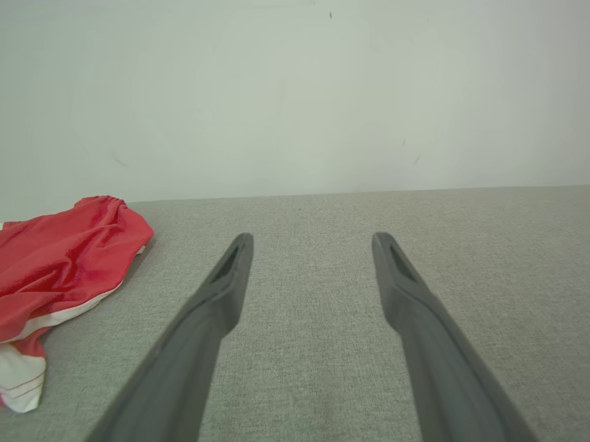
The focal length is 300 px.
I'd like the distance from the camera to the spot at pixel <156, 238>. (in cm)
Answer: 33.0 centimetres
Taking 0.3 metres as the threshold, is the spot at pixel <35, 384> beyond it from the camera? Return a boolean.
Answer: False
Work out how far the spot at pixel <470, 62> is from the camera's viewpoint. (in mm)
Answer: 487 millimetres
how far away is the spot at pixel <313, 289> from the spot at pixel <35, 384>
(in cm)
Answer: 18.7 centimetres
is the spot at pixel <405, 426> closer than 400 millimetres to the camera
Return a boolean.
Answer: True
